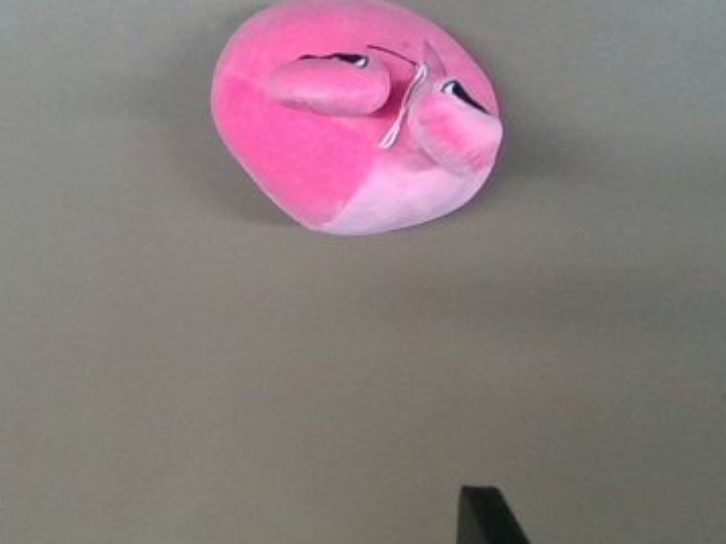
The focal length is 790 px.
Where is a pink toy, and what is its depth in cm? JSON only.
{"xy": [353, 108], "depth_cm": 39.2}
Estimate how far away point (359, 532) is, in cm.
65.6
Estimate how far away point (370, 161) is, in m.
0.436
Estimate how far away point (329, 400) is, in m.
0.627
